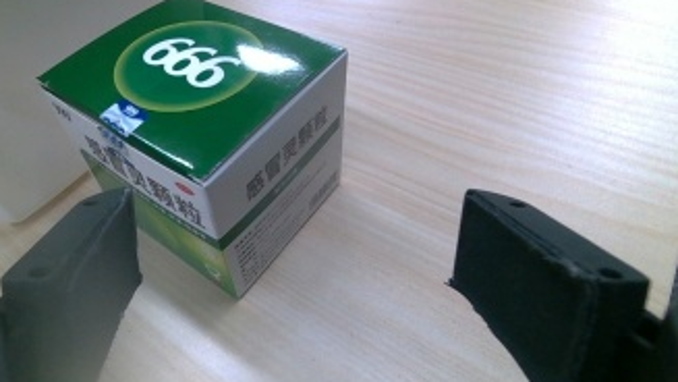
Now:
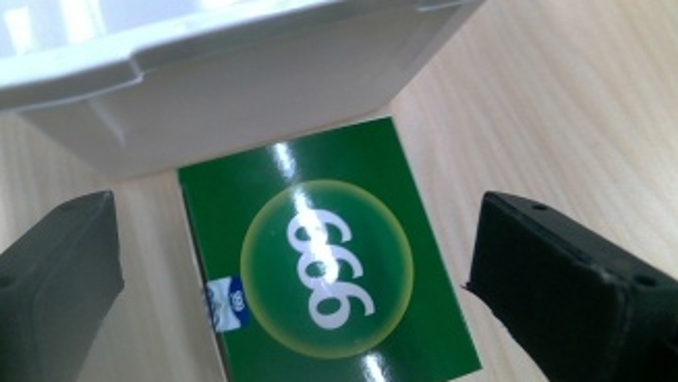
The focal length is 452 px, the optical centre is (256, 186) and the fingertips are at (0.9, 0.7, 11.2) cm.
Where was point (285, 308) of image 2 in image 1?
[171, 93]
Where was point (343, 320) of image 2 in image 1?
[222, 75]
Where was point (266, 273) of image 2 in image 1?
[143, 85]
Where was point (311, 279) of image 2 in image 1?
[181, 70]
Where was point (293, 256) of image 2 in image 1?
[157, 68]
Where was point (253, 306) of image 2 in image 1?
[146, 105]
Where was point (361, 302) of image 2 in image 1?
[229, 62]
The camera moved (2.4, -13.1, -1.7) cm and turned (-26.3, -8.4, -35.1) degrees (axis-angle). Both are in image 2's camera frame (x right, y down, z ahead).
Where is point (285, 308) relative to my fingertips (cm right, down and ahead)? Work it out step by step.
In image 1: (171, 93)
Lens distortion: small
With the camera's turn undone = (171, 93) rotated by (26.3, 8.4, 35.1) degrees = (381, -172)
Shift in y = -172 − 308 = -480 px
Pixels from centre = -172 − 186 = -358 px
Depth = (focal length × move down − pixels from centre × move ahead) ÷ shift = (452 × (-13.1) − (-358) × (-1.7)) ÷ (-480) = (-5921.2 − 608.6) ÷ (-480) = -6529.8 ÷ (-480) = 13.6 cm
Right of the camera = (x − centre x) × depth ÷ focal length = (285 − 256) × 13.6 ÷ 452 = 0.9 cm
Down from the camera = (y − centre y) × depth ÷ focal length = (308 − 186) × 13.6 ÷ 452 = 3.7 cm
Offset = (right, down, depth) − fingertips = (0.9, 3.7, 13.6) − (0.9, 0.7, 11.2) = (0.0, 3.0, 2.4) cm
Would closing now pinch that exact spot? no
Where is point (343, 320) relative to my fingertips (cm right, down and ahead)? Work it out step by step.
In image 1: (222, 75)
Lens distortion: small
With the camera's turn undone = (222, 75) rotated by (26.3, 8.4, 35.1) degrees = (449, -158)
Shift in y = -158 − 320 = -478 px
Pixels from centre = -158 − 186 = -344 px
Depth = (focal length × move down − pixels from centre × move ahead) ÷ shift = (452 × (-13.1) − (-344) × (-1.7)) ÷ (-478) = (-5921.2 − 584.8) ÷ (-478) = -6506 ÷ (-478) = 13.6 cm
Right of the camera = (x − centre x) × depth ÷ focal length = (343 − 256) × 13.6 ÷ 452 = 2.6 cm
Down from the camera = (y − centre y) × depth ÷ focal length = (320 − 186) × 13.6 ÷ 452 = 4.0 cm
Offset = (right, down, depth) − fingertips = (2.6, 4.0, 13.6) − (0.9, 0.7, 11.2) = (1.7, 3.3, 2.4) cm
Would closing now pinch that exact spot? no
